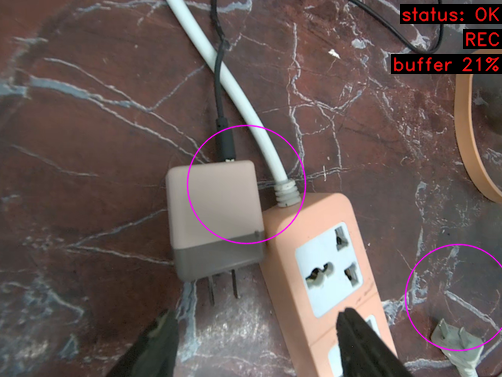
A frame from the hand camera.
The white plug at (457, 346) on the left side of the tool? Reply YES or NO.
NO.
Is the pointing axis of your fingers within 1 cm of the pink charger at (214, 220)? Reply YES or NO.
NO.
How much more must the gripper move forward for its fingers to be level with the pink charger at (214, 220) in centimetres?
Roughly 2.9 cm.
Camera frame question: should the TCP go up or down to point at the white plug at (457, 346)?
Down from the camera's view.
